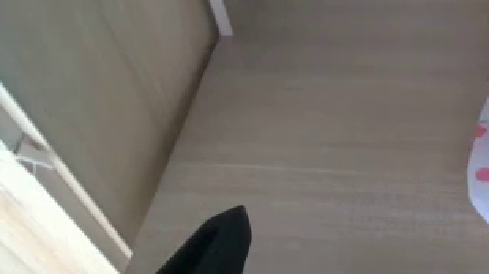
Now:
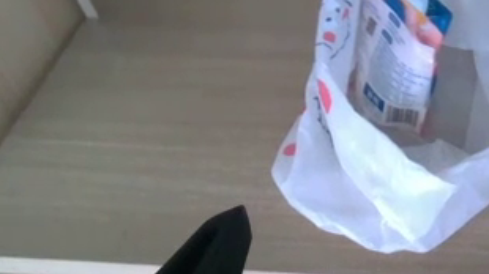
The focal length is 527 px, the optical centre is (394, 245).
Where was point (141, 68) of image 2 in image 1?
[289, 87]
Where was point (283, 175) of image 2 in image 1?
[487, 202]
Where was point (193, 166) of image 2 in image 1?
[369, 190]
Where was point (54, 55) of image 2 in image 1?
[196, 75]
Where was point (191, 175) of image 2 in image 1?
[370, 200]
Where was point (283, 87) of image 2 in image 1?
[439, 107]
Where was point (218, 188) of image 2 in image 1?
[401, 213]
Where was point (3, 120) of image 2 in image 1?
[160, 143]
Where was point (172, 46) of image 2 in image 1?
[316, 64]
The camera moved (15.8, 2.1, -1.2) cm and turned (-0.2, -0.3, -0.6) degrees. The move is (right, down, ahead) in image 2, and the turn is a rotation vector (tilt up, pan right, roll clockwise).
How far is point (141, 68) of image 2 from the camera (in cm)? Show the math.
Match in image 1: (289, 87)
Lens distortion: small
With the camera's turn undone = (289, 87) rotated by (0.2, 0.3, 0.6) degrees = (293, 84)
Disparity in x = 293 - 141 = 152 px
Pixels from centre = 293 - 394 = -101 px
Depth = (focal length * move right - pixels from centre * move ahead) / disparity = (527 * 15.8 - (-101) * (-1.2)) / 152 = (8326.6 - 121.2) / 152 = 8205.4 / 152 = 54.0 cm
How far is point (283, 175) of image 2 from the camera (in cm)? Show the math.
Match in image 1: (487, 202)
Lens distortion: small
With the camera's turn undone = (487, 202) rotated by (0.2, 0.3, 0.6) degrees = (490, 201)
Disparity in x = 490 - 283 = 207 px
Pixels from centre = 490 - 394 = 96 px
Depth = (focal length * move right - pixels from centre * move ahead) / disparity = (527 * 15.8 - 96 * (-1.2)) / 207 = (8326.6 - (-115.2)) / 207 = 8441.8 / 207 = 40.8 cm
